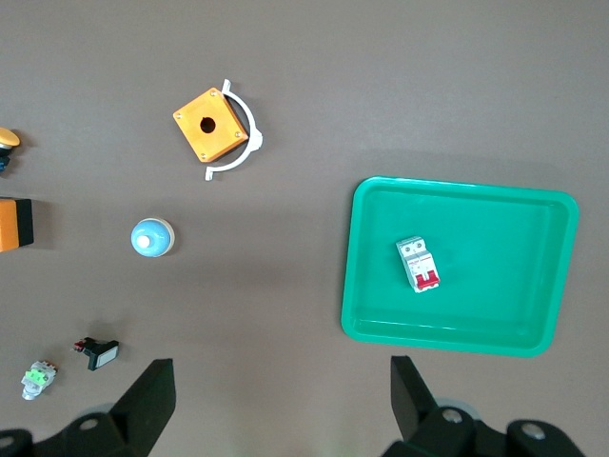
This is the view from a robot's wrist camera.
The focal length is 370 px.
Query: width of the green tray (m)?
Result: 0.329 metres.
